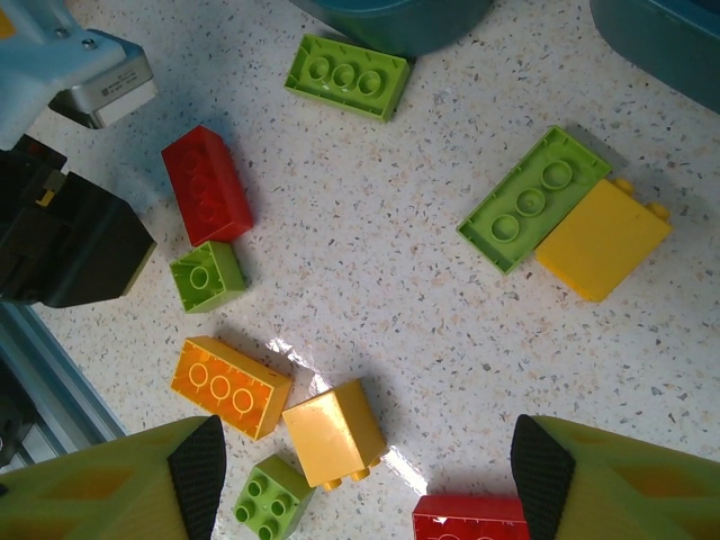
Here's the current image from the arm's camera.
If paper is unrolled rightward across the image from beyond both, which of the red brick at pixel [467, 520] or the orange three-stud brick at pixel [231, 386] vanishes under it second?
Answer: the red brick
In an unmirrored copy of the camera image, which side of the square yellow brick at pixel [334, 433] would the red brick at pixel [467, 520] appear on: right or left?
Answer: right
